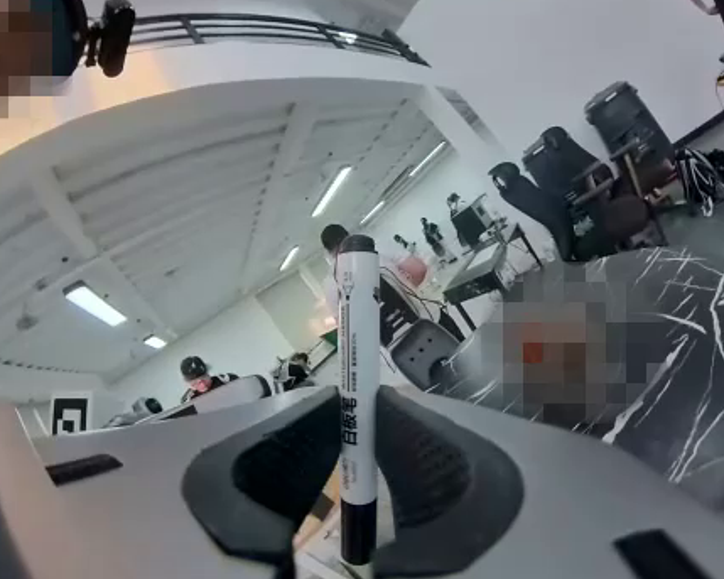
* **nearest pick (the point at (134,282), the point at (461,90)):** The point at (134,282)
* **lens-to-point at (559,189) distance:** 2.20 metres
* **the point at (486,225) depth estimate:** 3.33 metres
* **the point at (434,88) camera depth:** 2.53 metres
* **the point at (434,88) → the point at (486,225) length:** 1.96 metres
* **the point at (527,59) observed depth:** 2.11 metres
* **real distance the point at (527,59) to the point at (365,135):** 2.45 metres
